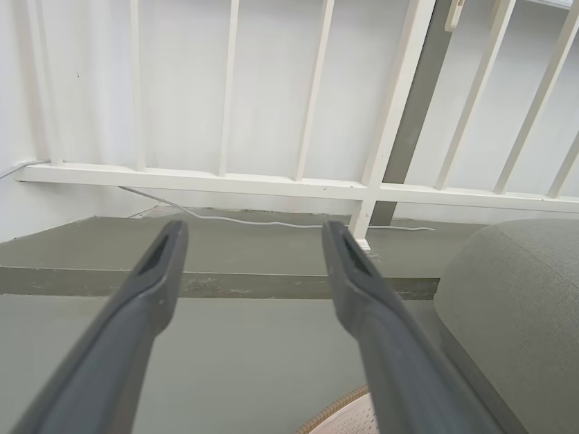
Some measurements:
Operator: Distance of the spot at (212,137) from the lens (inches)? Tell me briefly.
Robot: From the viewpoint of this photo, the spot at (212,137) is 39.6 inches away.
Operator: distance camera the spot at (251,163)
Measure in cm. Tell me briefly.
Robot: The camera is separated from the spot at (251,163) by 107.8 centimetres.
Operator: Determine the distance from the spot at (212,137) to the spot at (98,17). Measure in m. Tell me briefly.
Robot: From the spot at (212,137) to the spot at (98,17) it is 0.422 metres.
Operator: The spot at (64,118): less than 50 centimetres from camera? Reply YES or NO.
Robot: NO.
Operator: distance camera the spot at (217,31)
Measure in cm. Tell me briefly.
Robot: From the viewpoint of this photo, the spot at (217,31) is 87.7 centimetres away.
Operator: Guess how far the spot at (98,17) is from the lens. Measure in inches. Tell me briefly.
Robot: The spot at (98,17) is at a depth of 27.6 inches.
